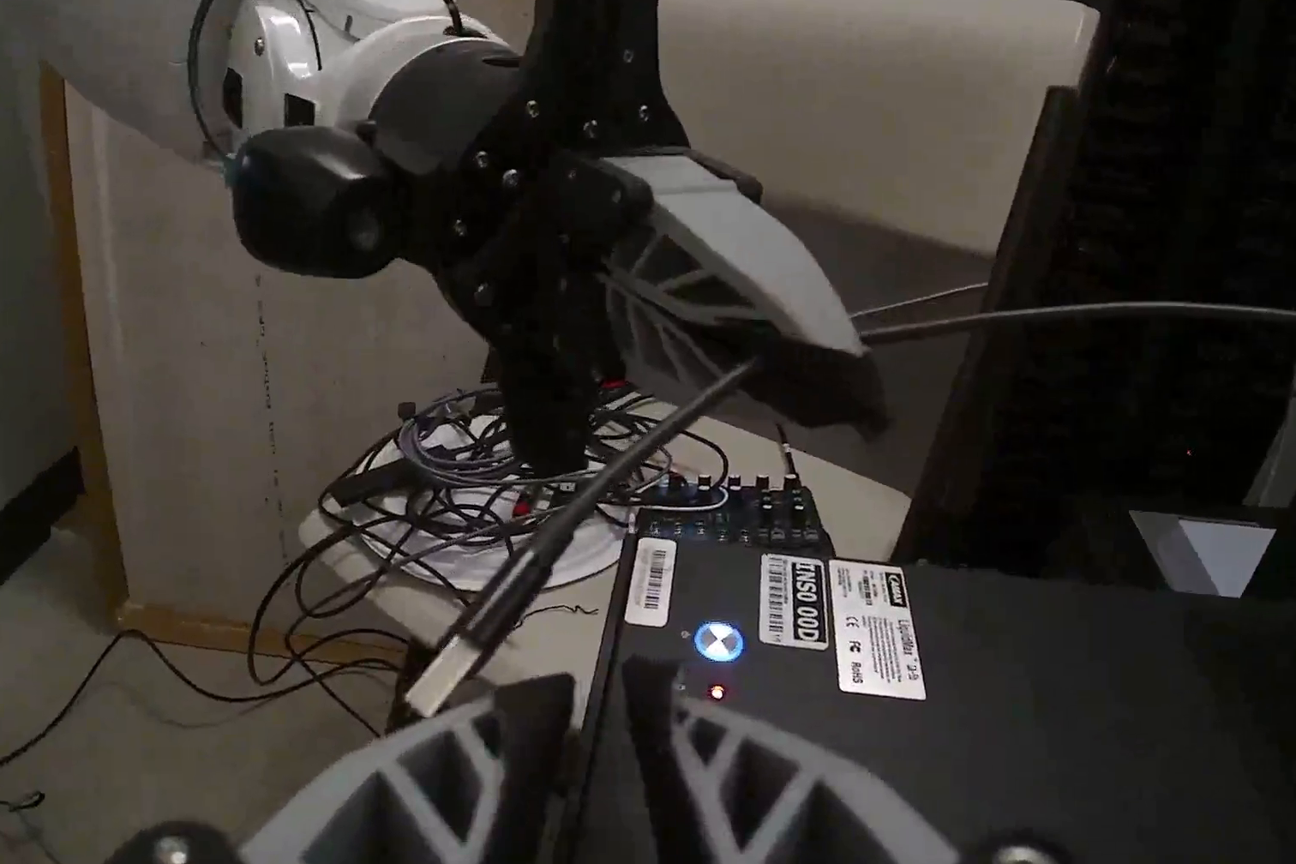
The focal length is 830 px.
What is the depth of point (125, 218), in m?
1.001
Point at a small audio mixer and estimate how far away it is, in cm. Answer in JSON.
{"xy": [771, 516], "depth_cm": 66.4}
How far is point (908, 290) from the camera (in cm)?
105.5
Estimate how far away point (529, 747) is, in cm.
9.9
